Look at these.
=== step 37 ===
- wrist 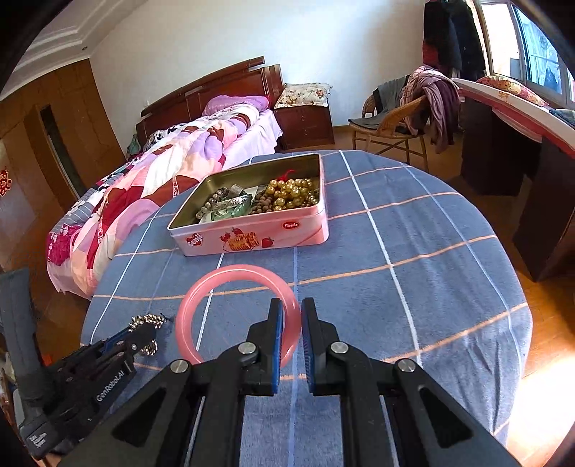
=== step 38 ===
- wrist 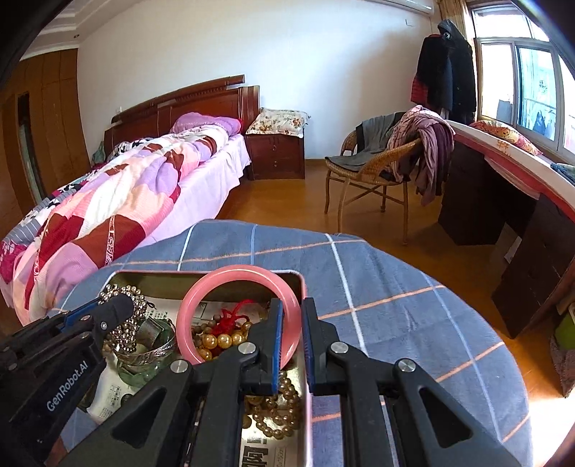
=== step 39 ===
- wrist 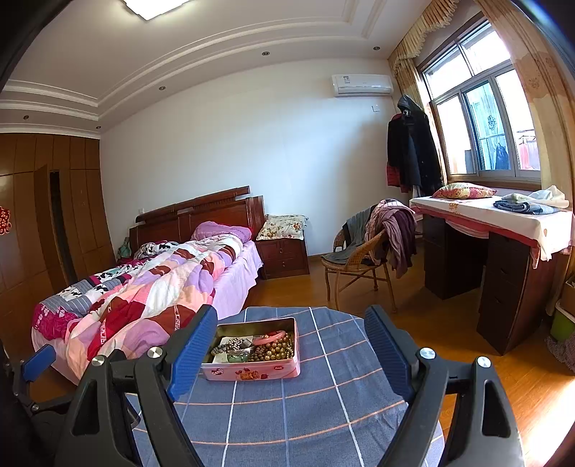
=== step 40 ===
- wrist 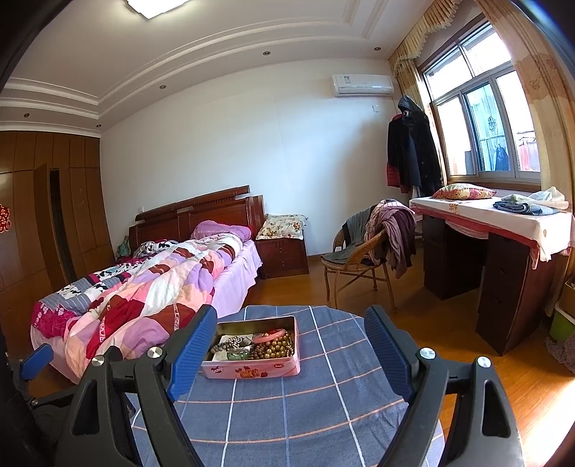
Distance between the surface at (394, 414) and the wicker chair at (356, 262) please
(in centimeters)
around 112.1 centimetres
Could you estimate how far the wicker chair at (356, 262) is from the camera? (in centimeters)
around 130.1 centimetres
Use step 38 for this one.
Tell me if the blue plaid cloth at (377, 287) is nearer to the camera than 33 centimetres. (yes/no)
yes
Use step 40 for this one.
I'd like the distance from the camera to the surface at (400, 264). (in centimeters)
around 116.5 centimetres
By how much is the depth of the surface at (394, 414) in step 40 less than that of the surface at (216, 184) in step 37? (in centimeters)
14.5 centimetres
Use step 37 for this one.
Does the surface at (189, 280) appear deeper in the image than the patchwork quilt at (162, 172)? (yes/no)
no
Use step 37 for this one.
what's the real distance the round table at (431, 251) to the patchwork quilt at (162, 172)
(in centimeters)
around 97.4 centimetres
